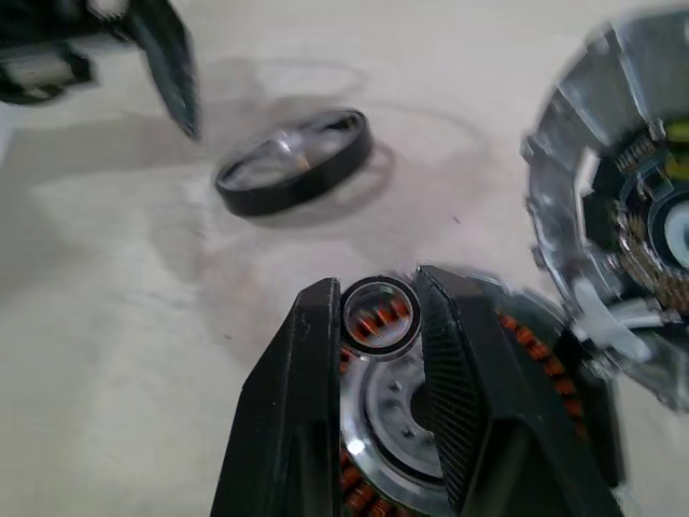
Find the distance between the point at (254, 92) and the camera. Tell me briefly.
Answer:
Looks like 30.3 centimetres.
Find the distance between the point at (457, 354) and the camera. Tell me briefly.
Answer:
Looks like 6.9 centimetres.
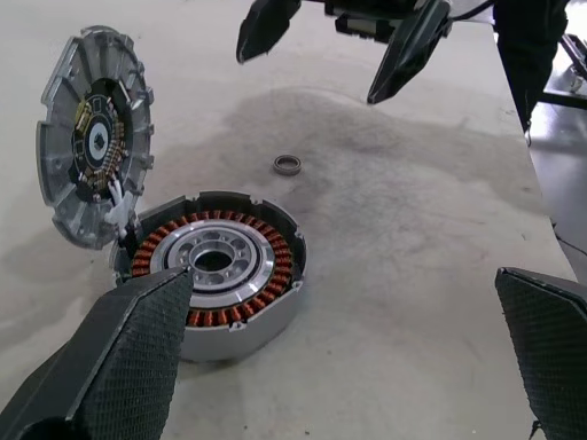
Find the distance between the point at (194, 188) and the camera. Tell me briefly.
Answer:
Looks like 28.5 centimetres.
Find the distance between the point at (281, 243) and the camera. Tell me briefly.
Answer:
Looks like 21.9 centimetres.
